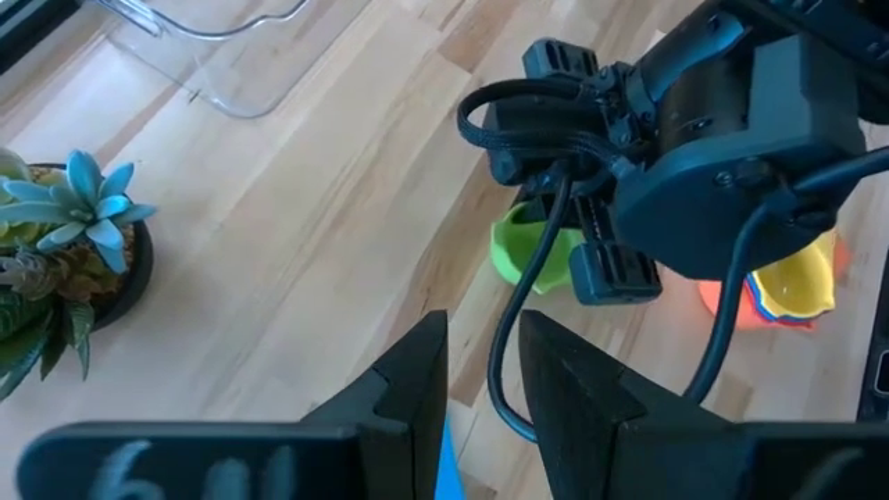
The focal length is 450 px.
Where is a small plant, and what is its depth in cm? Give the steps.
Position in the image: (70, 214)
Edges: (77, 152), (77, 354)
Apparent size = 354 - 152 = 202 px
Actual size ≈ 9.7 cm
Distance from the camera = focal length * actual size / apparent size = 450 * 9.7 / 202 = 21.6 cm
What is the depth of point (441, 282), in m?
0.347
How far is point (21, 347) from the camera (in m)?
0.203
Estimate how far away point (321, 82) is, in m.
0.367
